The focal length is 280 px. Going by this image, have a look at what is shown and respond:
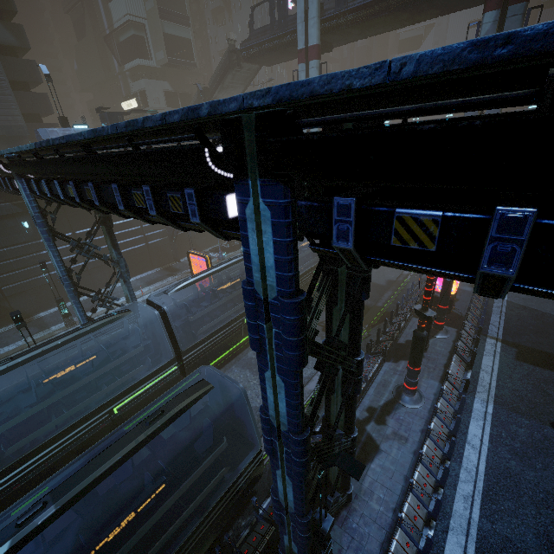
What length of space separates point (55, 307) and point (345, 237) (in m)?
29.9

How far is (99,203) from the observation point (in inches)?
267

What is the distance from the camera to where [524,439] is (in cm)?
1148

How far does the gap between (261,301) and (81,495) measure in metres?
6.40

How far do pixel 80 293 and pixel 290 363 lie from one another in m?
13.9

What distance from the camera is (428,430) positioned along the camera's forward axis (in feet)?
35.8

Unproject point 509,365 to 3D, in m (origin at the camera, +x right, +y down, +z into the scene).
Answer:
(12.63, 4.82, 15.05)

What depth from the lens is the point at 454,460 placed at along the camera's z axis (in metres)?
10.9

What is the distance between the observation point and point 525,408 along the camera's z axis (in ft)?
41.8

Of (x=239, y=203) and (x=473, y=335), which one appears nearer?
(x=239, y=203)

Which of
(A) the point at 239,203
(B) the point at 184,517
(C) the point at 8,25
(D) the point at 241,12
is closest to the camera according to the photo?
(A) the point at 239,203

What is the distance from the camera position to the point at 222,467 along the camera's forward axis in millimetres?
9258

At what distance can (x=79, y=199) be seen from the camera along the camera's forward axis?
7555 mm

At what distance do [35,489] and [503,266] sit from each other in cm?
1634

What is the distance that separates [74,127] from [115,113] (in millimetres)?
4446

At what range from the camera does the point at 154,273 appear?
30094 mm

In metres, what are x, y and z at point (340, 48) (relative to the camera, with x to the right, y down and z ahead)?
(17.10, -61.29, 74.44)

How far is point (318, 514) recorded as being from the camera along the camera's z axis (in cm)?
759

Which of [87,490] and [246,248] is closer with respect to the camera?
[246,248]

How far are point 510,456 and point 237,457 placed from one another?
10.7 metres

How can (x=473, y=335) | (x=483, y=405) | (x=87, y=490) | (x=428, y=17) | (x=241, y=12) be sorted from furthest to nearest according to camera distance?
(x=241, y=12) > (x=428, y=17) > (x=473, y=335) > (x=483, y=405) > (x=87, y=490)

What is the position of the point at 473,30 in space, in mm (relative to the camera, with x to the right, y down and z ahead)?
(45189, -56511, 63562)

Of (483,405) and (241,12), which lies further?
(241,12)
